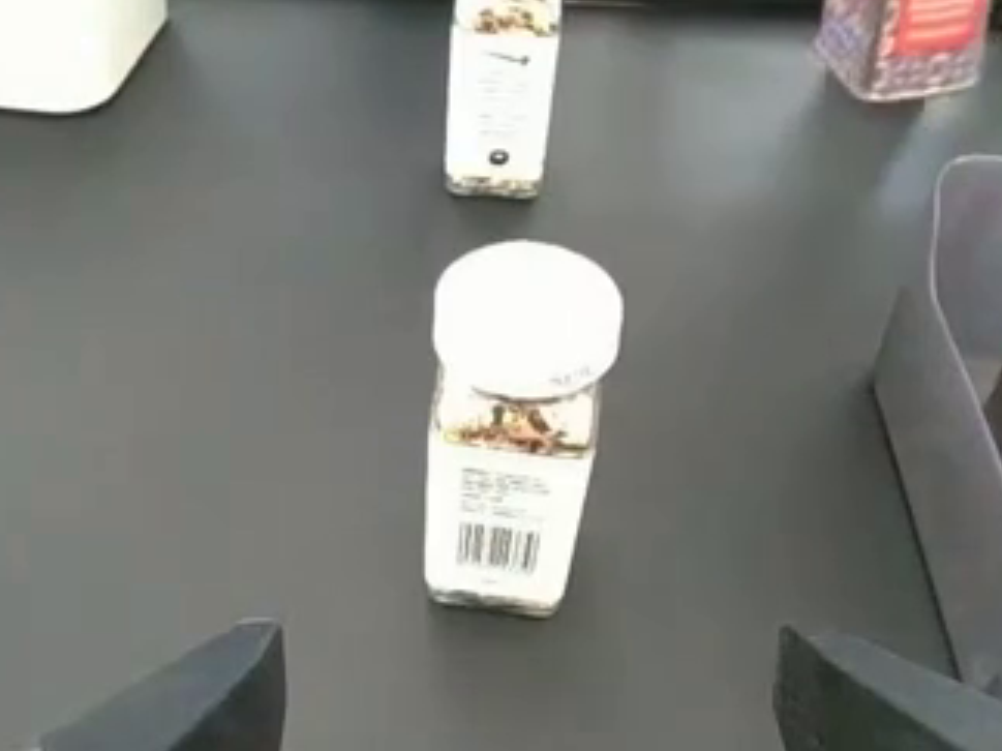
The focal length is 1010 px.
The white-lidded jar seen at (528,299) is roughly 4.1 centimeters across.
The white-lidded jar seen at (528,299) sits 24.3 centimeters from the camera.
